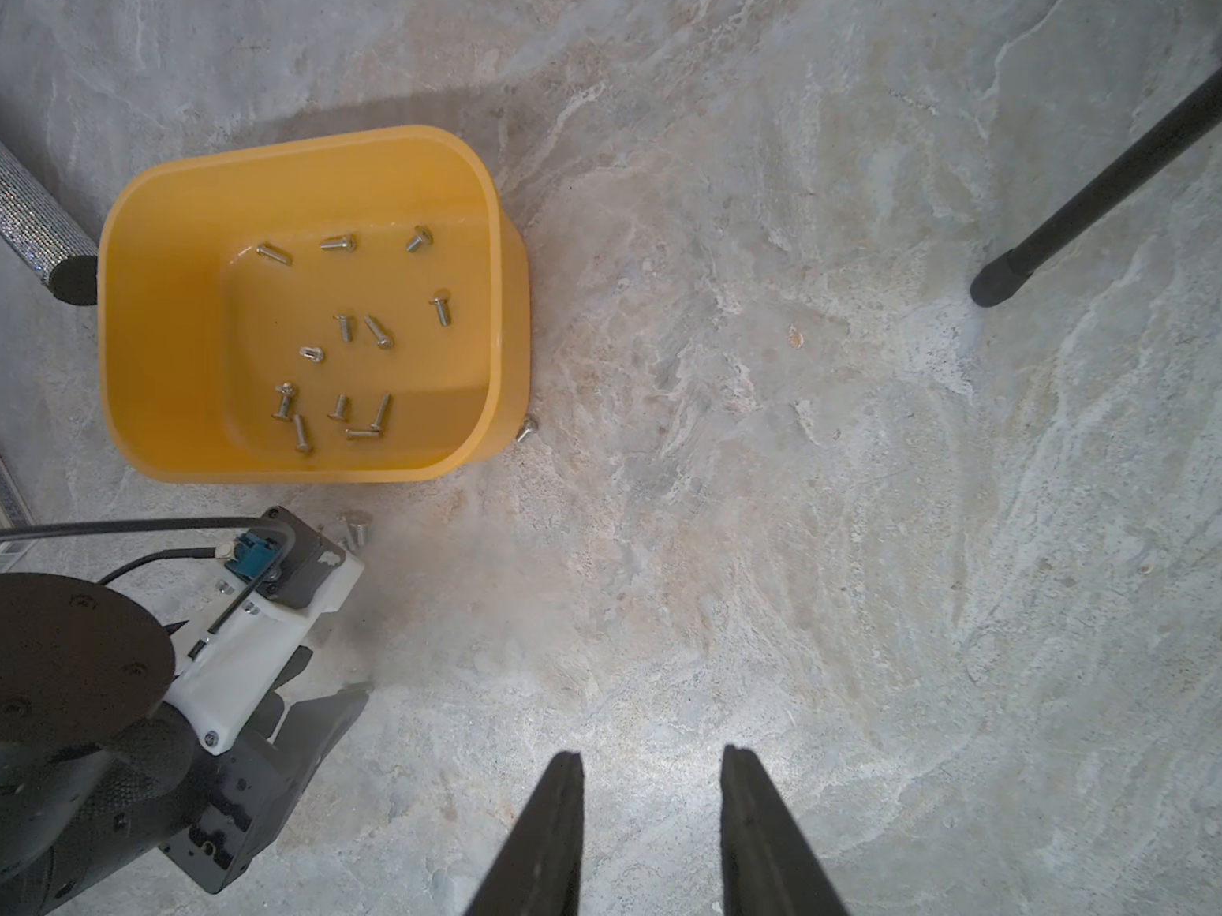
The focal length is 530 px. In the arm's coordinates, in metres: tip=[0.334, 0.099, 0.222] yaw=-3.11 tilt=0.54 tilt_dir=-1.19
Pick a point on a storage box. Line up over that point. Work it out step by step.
Storage box: at (162, 314)
Spot straight below the gripper: (730, 582)
Gap right in the picture ≈ -0.348 m
Gap up in the picture ≈ 0.150 m
Picture right, in the arm's axes = (cos(yaw), sin(yaw)) = (cos(-3.11), sin(-3.11)) = (-1.000, -0.032)
Picture up, in the arm's axes = (-sin(yaw), cos(yaw)) = (0.032, -1.000)
Move = gap right × picture right + gap up × picture up = -0.348 × (-1.000, -0.032) + 0.150 × (0.032, -1.000) = (0.353, -0.139) m
Target = tip + move = (0.334, 0.099) + (0.353, -0.139) = (0.687, -0.040) m
Length of the move = √(0.353² + (-0.139)²) = 0.379 m
Lined up before the move (within 0.02 m)? 0.379 ≥ 0.02, so no
